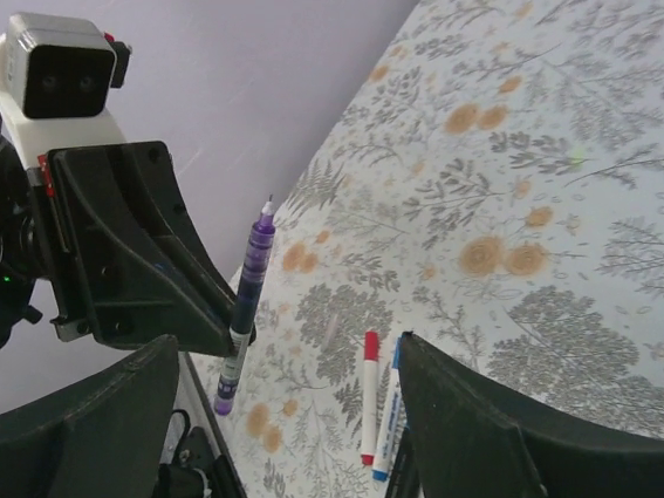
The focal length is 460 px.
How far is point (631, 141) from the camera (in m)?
0.342
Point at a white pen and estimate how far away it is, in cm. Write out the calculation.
Position in the image: (369, 407)
Edge pixels: (368, 465), (370, 332)
Span in pixels = √((370 - 368)² + (465 - 332)²) = 133 px
Real span ≈ 12.2 cm
Distance = focal length × real span / span in pixels = 460 × 12.2 / 133 = 42.2 cm
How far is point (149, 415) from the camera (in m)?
0.119
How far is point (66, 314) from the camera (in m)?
0.236
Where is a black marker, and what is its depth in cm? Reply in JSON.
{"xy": [403, 491], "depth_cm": 34.4}
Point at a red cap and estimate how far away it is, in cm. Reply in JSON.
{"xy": [371, 339], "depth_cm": 44.4}
